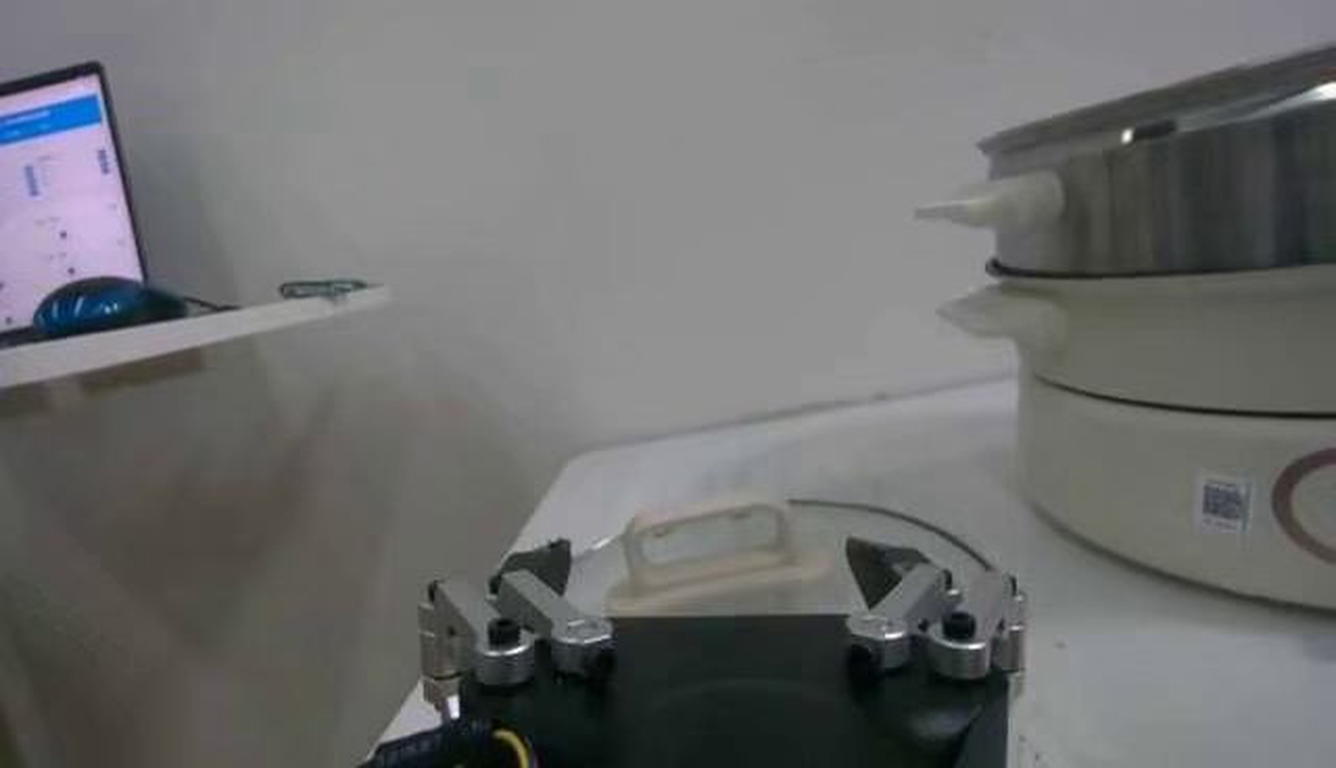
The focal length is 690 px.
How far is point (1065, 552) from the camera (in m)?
0.36
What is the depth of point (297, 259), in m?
0.74
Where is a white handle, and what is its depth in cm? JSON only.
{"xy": [652, 577], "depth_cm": 36.6}
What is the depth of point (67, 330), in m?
0.41
